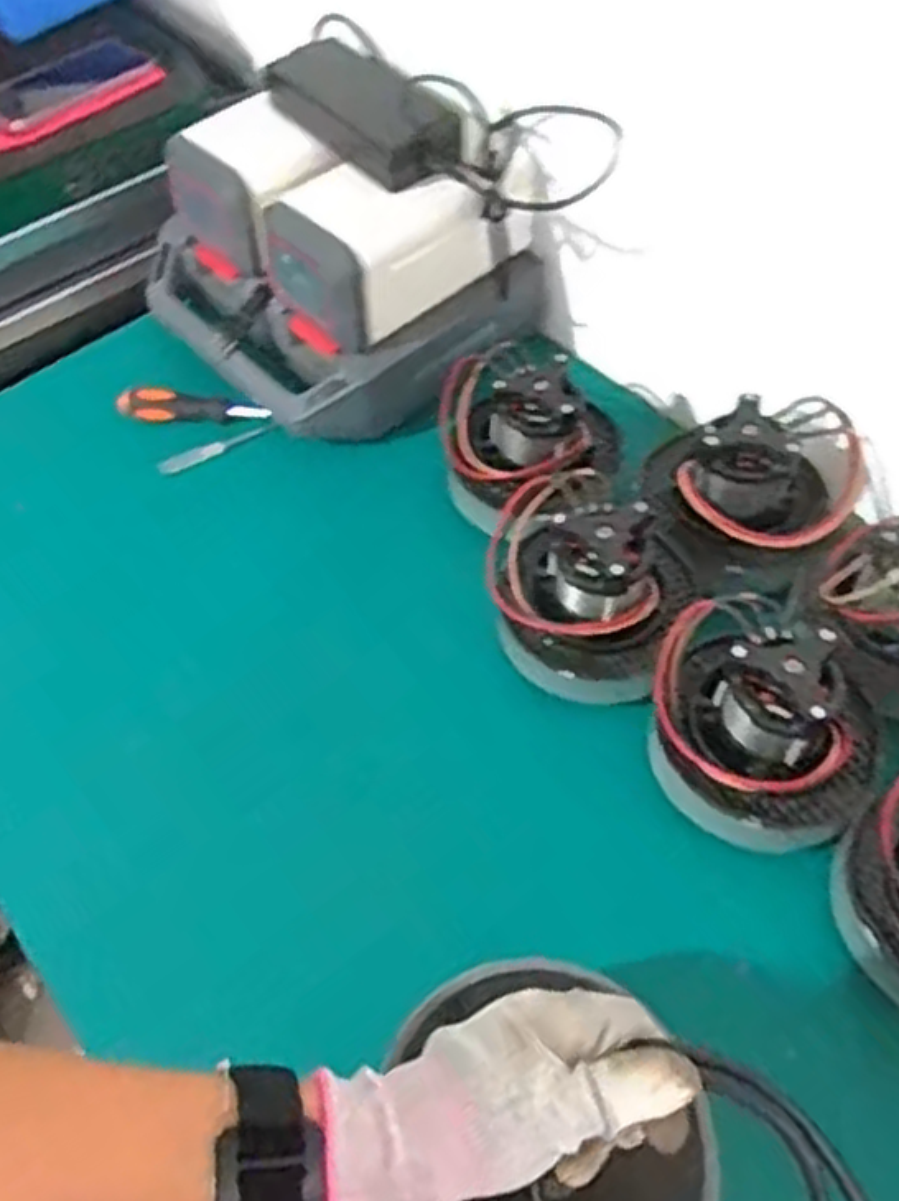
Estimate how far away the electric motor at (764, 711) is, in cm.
60.8
